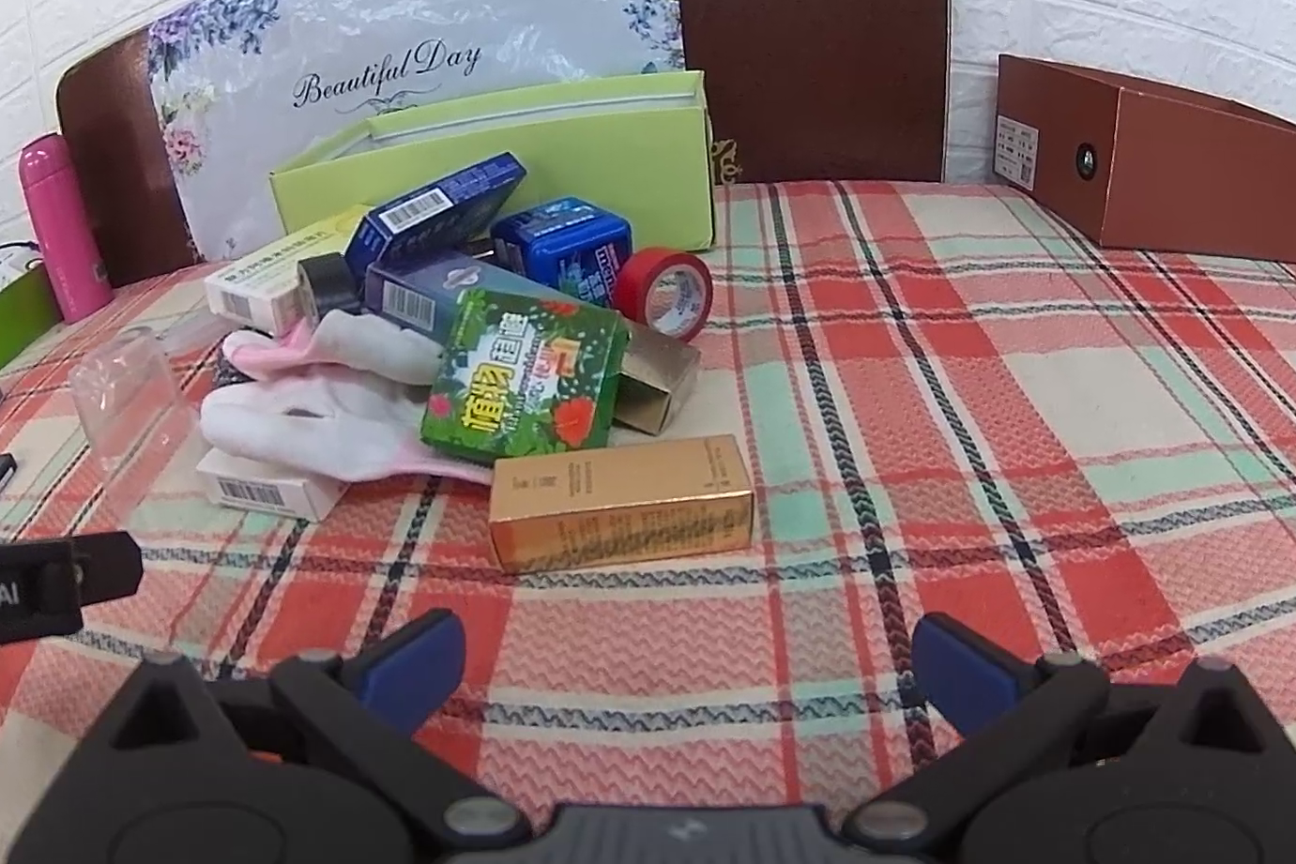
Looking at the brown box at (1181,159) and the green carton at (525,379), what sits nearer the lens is the green carton.
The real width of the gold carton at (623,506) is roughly 4 centimeters.
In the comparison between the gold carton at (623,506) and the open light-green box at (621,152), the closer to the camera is the gold carton.
